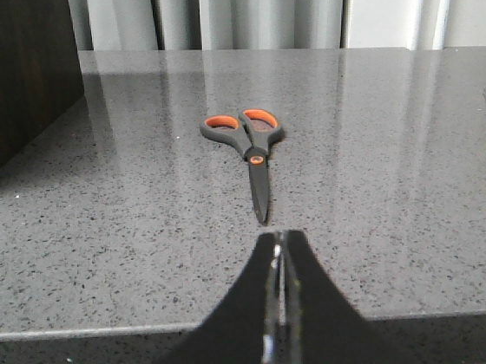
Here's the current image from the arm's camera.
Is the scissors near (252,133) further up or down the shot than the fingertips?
up

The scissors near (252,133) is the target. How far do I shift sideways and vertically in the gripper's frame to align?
left 2.4 centimetres, down 5.6 centimetres

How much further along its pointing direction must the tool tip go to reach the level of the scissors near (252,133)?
27.5 centimetres

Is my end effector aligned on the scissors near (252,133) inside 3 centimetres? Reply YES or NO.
NO

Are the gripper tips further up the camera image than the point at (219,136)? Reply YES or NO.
NO

